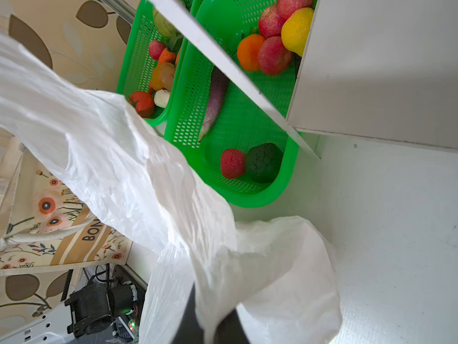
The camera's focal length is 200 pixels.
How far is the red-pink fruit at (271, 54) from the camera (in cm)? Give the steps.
Actual size ≈ 5.7 cm
Edge pixels: (263, 43), (283, 71)
Size in the image = sqrt((283 - 263)^2 + (71 - 43)^2) = 34 px
Distance from the camera = focal length * actual size / size in the image = 200 * 5.7 / 34 = 33.5 cm
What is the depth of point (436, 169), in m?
0.248
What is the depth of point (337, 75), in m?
0.184
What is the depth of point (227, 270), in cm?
8.8
